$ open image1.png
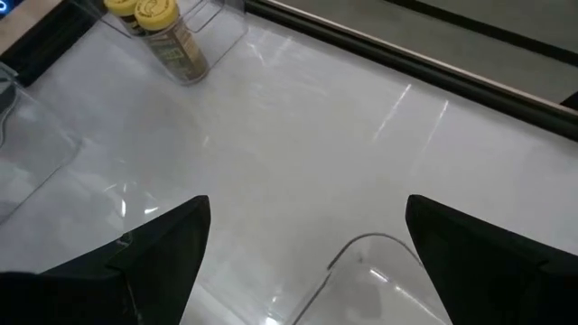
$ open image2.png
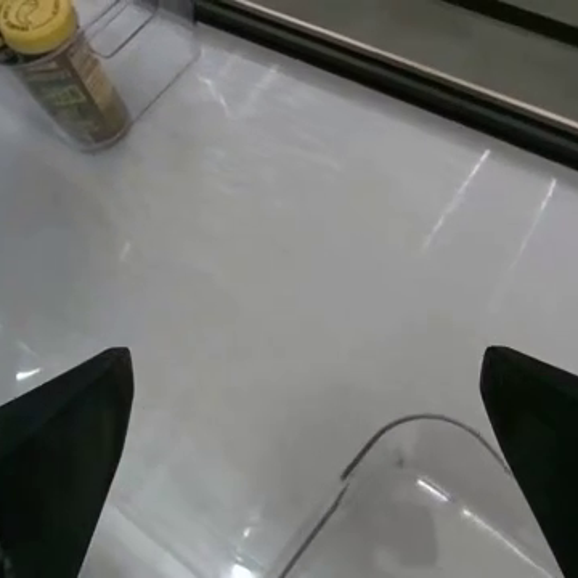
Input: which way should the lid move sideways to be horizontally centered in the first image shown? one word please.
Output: right
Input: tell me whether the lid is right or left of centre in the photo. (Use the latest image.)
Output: left
